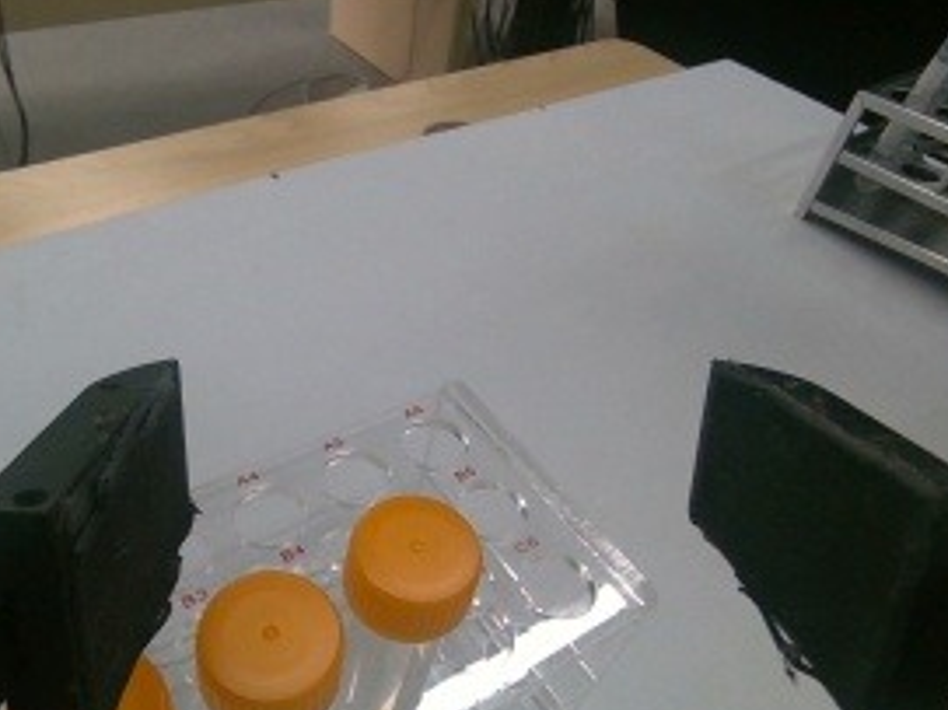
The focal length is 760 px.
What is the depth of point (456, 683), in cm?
15.8
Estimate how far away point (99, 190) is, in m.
0.43
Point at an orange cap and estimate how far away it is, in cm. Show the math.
Position in the image: (411, 564)
Opposite edges: (394, 639), (430, 496)
Size in pixels = sqrt((430 - 394)**2 + (639 - 496)**2) = 147 px
Actual size ~ 2.3 cm
Distance from the camera = focal length * actual size / size in pixels = 760 * 2.3 / 147 = 11.9 cm
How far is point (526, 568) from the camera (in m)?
0.18
